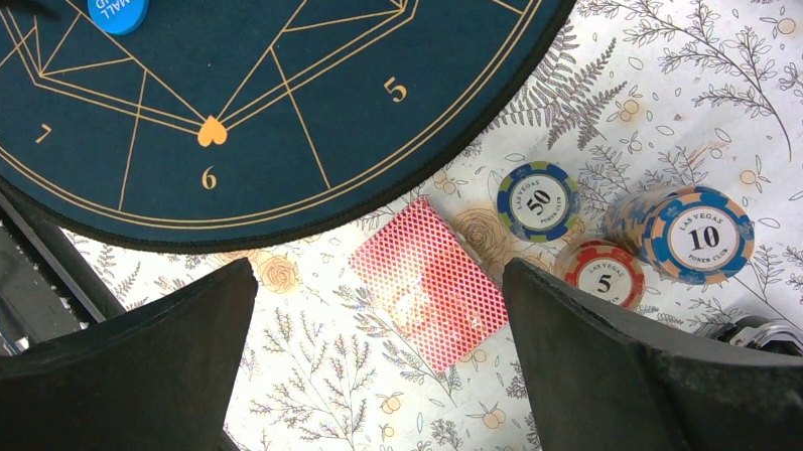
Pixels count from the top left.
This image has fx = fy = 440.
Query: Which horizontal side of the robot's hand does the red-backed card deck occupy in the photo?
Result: right
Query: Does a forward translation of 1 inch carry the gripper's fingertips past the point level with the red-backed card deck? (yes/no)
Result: no
